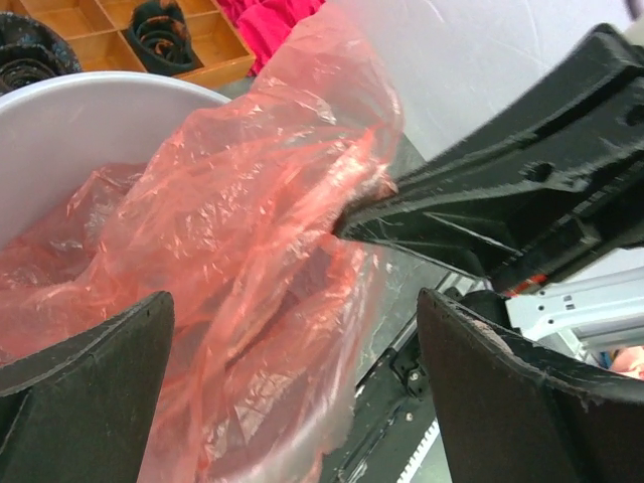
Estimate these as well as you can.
The spot at pixel (524, 432) — depth? Use centimeters. A rough figure will do.
Around 8 cm

How far from the camera would you say the spot at pixel (537, 27) is? Use centimeters. A rough figure will do.
Around 65 cm

I want to know how far the spot at pixel (458, 78) is from the camera. Use centimeters. A rough figure will do.
Around 76 cm

Give an estimate of the distance between the spot at pixel (458, 78) and the spot at pixel (524, 432). Use centimeters. A rough figure will do.
Around 77 cm

Can you tell me which is farther away, the spot at pixel (263, 56) or the spot at pixel (196, 195)?
The spot at pixel (263, 56)

